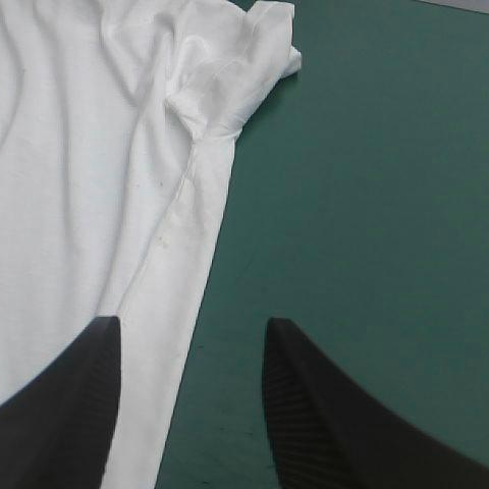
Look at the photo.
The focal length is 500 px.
gripper approach offset of the T-shirt at <14, 153> = 0.374 meters
hand lateral shift for the T-shirt at <14, 153> = left: 0.168 meters
